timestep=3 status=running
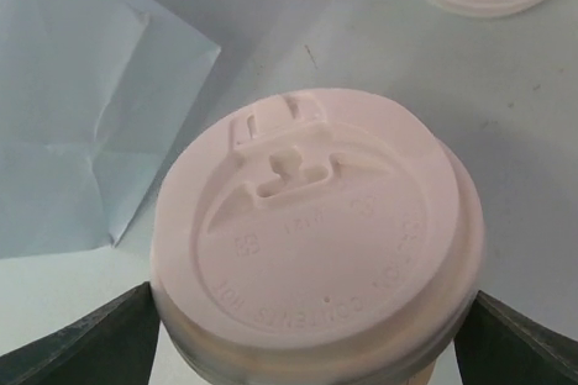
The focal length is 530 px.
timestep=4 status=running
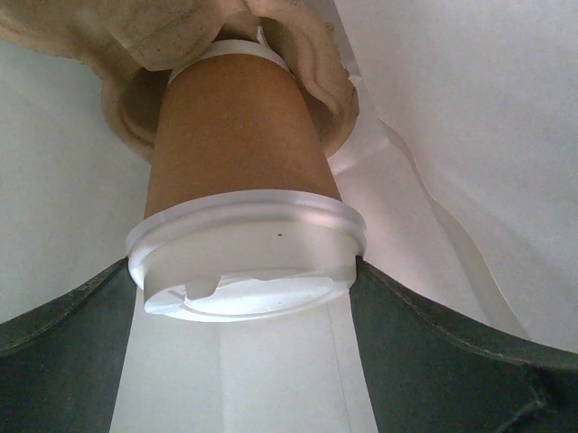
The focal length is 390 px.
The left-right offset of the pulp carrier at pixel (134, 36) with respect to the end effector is 47 millimetres to the left.
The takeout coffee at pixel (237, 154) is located 43 millimetres from the end effector's fingertips.
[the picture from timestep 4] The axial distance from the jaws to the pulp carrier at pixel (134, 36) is 84 millimetres.
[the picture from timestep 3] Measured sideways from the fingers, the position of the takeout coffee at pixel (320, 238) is 4 millimetres to the right.
